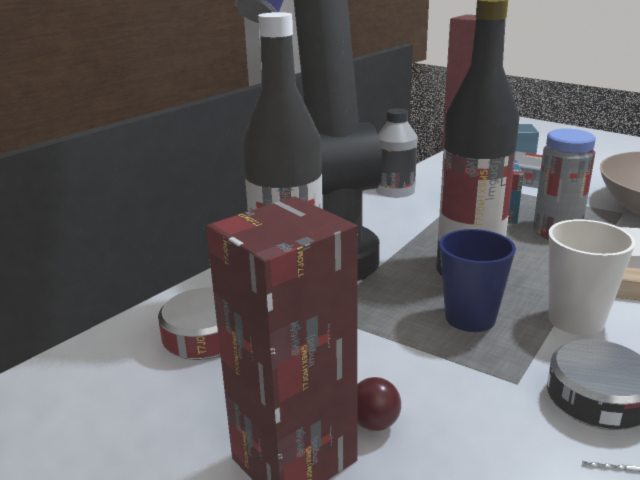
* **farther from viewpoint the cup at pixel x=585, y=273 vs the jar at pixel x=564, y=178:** The jar.
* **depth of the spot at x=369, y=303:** 0.708 m.
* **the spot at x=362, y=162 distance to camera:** 0.698 m.
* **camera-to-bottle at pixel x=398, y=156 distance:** 0.943 m.
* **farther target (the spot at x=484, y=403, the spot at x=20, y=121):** The spot at x=20, y=121.
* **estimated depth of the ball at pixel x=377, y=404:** 0.511 m.
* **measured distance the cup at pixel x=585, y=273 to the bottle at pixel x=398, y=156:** 0.392 m.
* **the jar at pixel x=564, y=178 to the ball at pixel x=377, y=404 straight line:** 0.424 m.
